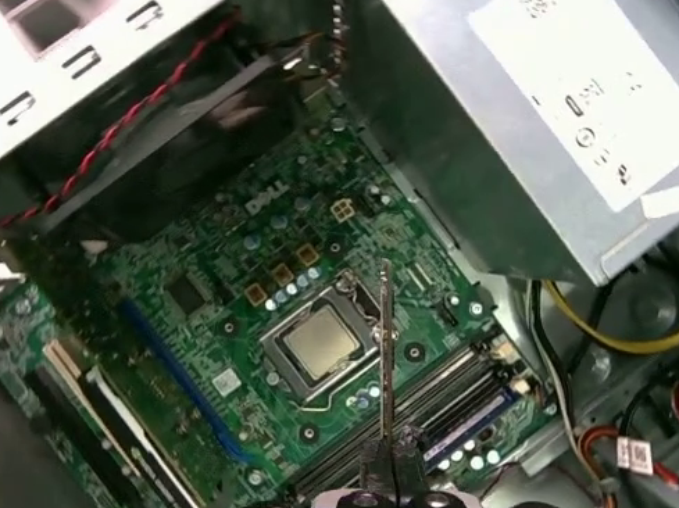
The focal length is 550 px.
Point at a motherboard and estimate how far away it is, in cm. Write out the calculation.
Position in the image: (196, 364)
Edge pixels: (57, 449), (453, 261)
Span in pixels = sqrt((453 - 57)**2 + (449 - 261)**2) = 438 px
Real span ~ 24.8 cm
Distance from the camera = focal length * real span / span in pixels = 550 * 24.8 / 438 = 31.1 cm
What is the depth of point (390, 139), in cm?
29.6
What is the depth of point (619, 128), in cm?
17.7
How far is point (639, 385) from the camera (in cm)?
32.6
